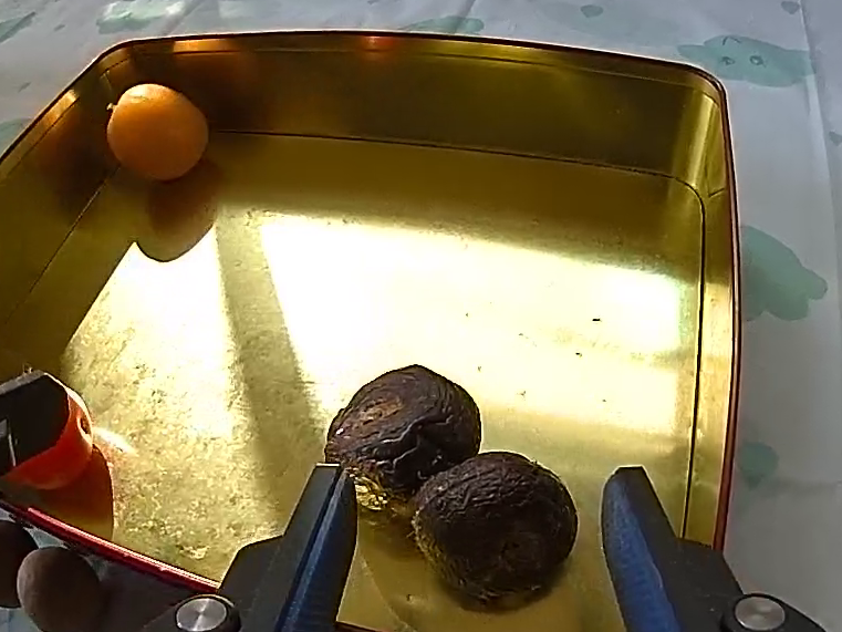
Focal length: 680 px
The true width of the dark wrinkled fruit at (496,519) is 34 mm.
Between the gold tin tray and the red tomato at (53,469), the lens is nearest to the red tomato.
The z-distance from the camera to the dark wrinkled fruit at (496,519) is 138 mm.
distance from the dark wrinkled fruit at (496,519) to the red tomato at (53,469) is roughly 123 mm
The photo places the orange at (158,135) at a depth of 238 mm.
